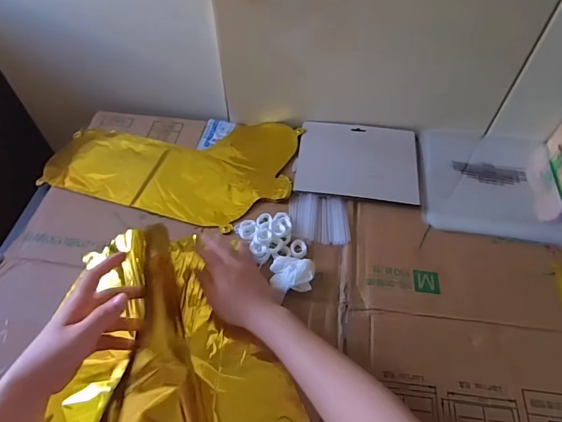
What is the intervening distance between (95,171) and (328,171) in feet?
1.249

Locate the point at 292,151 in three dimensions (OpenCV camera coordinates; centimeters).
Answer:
(2.0, -10.2, 67.5)

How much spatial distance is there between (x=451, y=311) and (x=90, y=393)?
45.6 cm

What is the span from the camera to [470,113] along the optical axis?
2.100ft

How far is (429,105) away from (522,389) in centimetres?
40.7

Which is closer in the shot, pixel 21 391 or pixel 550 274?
pixel 21 391

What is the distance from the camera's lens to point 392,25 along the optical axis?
598mm

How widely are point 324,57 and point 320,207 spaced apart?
264 millimetres

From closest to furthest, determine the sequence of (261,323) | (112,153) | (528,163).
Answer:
(261,323) → (112,153) → (528,163)

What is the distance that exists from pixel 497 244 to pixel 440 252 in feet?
0.295

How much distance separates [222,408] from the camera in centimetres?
44.8

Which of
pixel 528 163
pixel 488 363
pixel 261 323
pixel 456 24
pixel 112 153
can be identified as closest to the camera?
pixel 261 323

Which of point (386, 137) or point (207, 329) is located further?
point (386, 137)

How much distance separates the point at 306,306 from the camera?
0.511 m

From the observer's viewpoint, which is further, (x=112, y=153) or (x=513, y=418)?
(x=112, y=153)

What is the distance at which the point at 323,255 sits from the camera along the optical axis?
22.02 inches

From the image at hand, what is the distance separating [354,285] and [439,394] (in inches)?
6.38

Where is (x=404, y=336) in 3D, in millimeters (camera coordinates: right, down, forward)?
(155, 158, 493)

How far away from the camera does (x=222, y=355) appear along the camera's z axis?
47.6cm

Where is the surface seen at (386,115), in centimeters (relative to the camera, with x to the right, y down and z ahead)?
(17.6, -15.9, 66.0)

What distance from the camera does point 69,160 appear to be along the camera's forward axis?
26.36 inches

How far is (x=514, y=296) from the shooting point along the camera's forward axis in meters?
0.526

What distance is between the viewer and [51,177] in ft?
2.136
